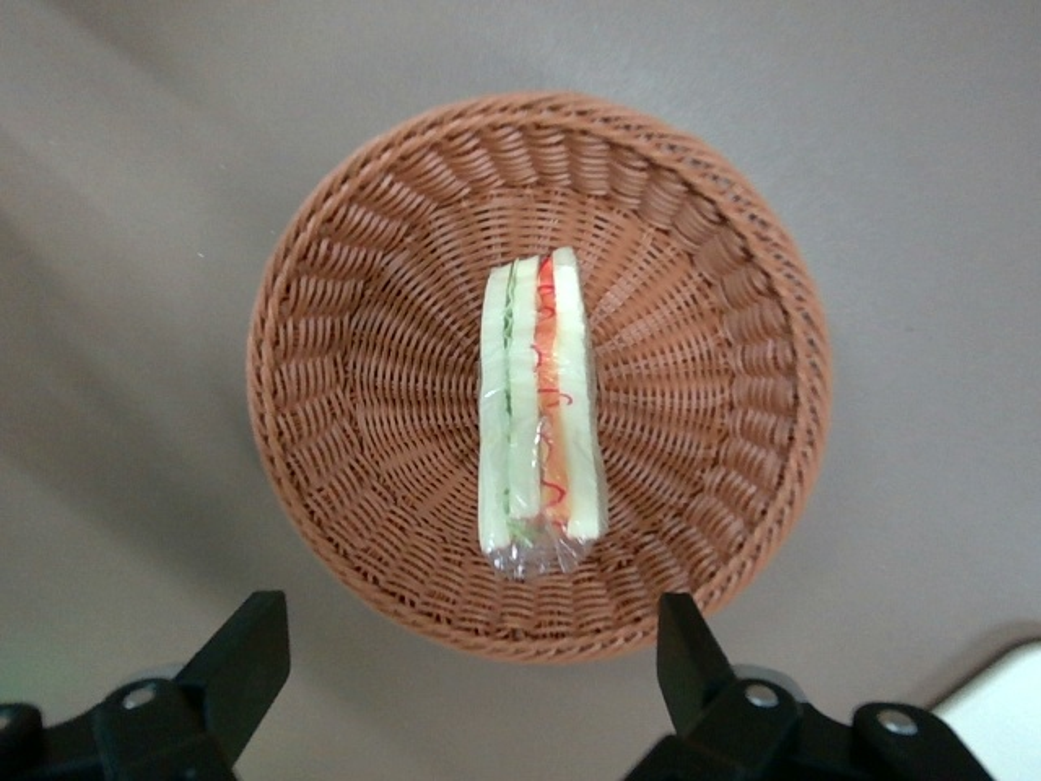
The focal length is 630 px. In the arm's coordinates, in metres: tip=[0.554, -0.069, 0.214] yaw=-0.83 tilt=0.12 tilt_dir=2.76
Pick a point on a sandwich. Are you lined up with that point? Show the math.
Sandwich: at (539, 409)
Spot straight below the gripper: (520, 475)
Error right in the picture ~ 0.007 m
Error up in the picture ~ 0.024 m
Picture right, in the arm's axes = (cos(yaw), sin(yaw)) = (cos(-0.83), sin(-0.83)) = (0.675, -0.738)
Picture up, in the arm's axes = (-sin(yaw), cos(yaw)) = (0.738, 0.675)
Move = error right * picture right + error up * picture up = 0.007 * (0.675, -0.738) + 0.024 * (0.738, 0.675) = (0.022, 0.011) m
Goal = tip + move = (0.554, -0.069) + (0.022, 0.011) = (0.576, -0.058) m
Length of the move = sqrt(0.022**2 + 0.011**2) = 0.025 m
Lined up (within 0.02 m)? 0.025 >= 0.02, so no
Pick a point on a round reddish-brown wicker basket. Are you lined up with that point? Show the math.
Round reddish-brown wicker basket: at (350, 342)
Spot straight below the gripper: (520, 475)
Error right in the picture ~ -0.109 m
Error up in the picture ~ 0.040 m
Picture right, in the arm's axes = (cos(yaw), sin(yaw)) = (cos(-0.83), sin(-0.83)) = (0.675, -0.738)
Picture up, in the arm's axes = (-sin(yaw), cos(yaw)) = (0.738, 0.675)
Move = error right * picture right + error up * picture up = -0.109 * (0.675, -0.738) + 0.040 * (0.738, 0.675) = (-0.044, 0.107) m
Goal = tip + move = (0.554, -0.069) + (-0.044, 0.107) = (0.510, 0.038) m
Length of the move = sqrt((-0.044)**2 + 0.107**2) = 0.116 m
Lined up (within 0.02 m)? 0.116 >= 0.02, so no
